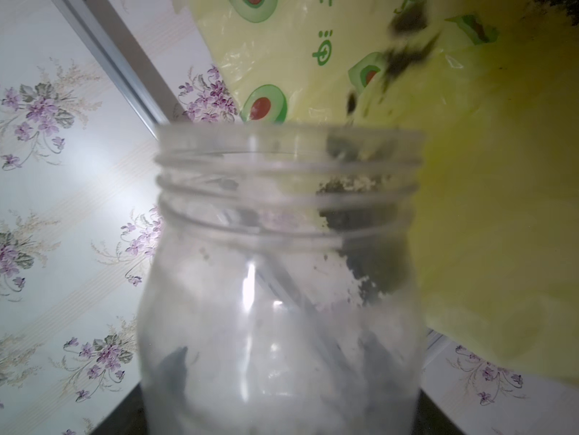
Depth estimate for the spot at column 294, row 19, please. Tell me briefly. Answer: Roughly 18.6 centimeters from the viewpoint.
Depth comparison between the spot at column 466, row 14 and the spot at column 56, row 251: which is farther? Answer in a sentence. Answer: It's the spot at column 56, row 251.
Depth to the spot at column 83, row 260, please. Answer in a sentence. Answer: Its depth is about 38.3 centimeters.
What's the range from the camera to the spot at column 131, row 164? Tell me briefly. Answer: 37.7 centimeters from the camera.
